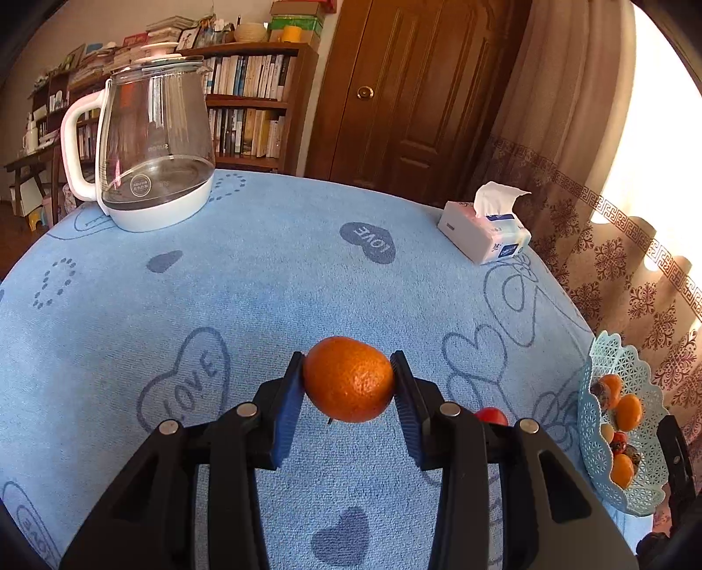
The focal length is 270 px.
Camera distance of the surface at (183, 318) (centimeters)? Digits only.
16.8

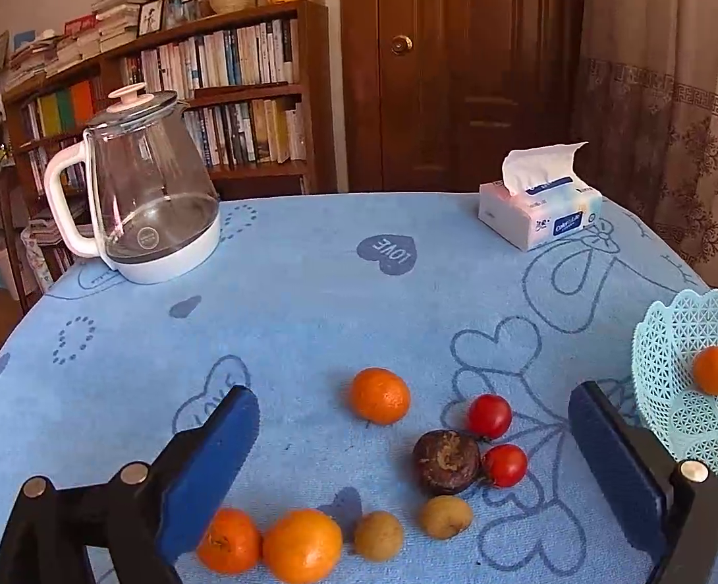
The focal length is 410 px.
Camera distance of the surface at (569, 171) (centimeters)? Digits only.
42.9

